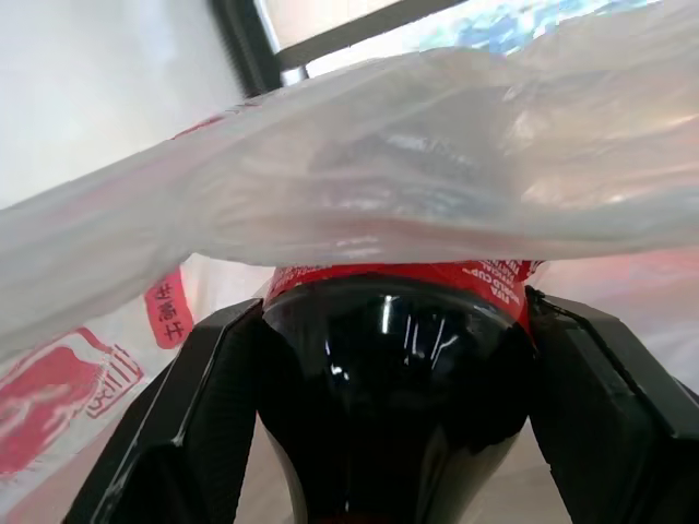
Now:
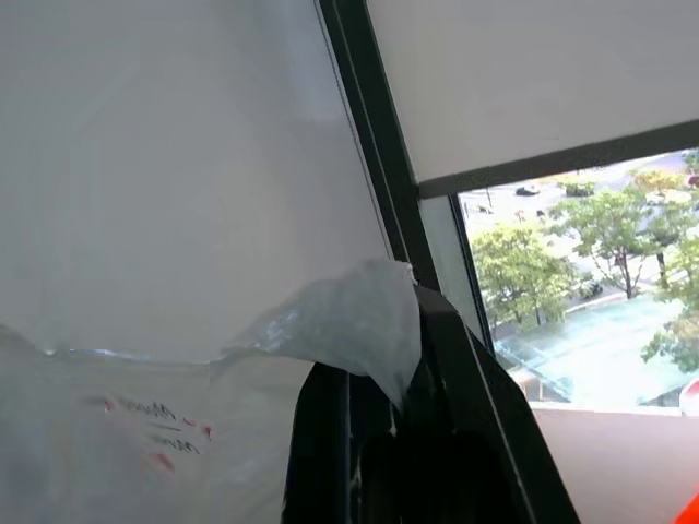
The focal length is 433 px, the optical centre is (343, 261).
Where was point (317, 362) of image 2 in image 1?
on the gripper
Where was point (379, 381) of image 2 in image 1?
moved
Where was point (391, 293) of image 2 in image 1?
moved
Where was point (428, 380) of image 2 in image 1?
on the gripper
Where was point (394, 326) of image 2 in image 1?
moved
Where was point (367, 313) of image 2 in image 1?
moved
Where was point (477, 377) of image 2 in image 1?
on the gripper
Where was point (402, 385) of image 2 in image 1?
moved
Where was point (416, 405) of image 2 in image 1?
on the gripper
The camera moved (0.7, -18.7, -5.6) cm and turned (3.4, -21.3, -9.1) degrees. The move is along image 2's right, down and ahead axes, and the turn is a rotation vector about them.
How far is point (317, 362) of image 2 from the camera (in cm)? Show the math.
In image 1: it moves with the camera, so can't triangulate
Depth ≈ 7.1 cm
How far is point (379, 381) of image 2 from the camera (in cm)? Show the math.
In image 1: it moved, so can't triangulate
Depth ≈ 6.6 cm
